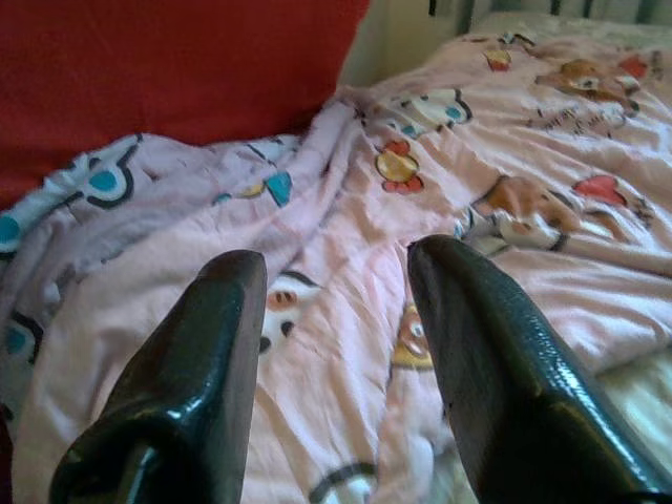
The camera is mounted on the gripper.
Comparing the spot at pixel (216, 351) and the spot at pixel (473, 252), the smaller distance from the camera belongs to the spot at pixel (216, 351).
Comparing the spot at pixel (44, 217) and the spot at pixel (459, 138), the more distant object is the spot at pixel (459, 138).
Between the spot at pixel (202, 79) and the spot at pixel (147, 292), the one that lies farther from the camera is the spot at pixel (202, 79).
The depth of the spot at pixel (182, 200) is forty-six centimetres.
The spot at pixel (182, 200) and the spot at pixel (473, 252) are forty-two centimetres apart.
